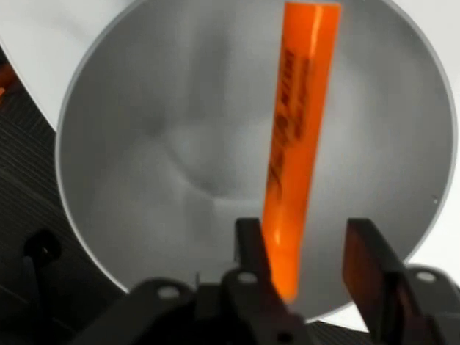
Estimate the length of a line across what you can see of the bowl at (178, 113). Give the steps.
Actual size ≈ 16.7 cm
Opposite edges: (64, 101), (455, 165)
Size in pixels = sqrt((455 - 64)^2 + (165 - 101)^2) = 396 px
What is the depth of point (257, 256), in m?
0.140
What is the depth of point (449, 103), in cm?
22.0
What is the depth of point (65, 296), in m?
1.326
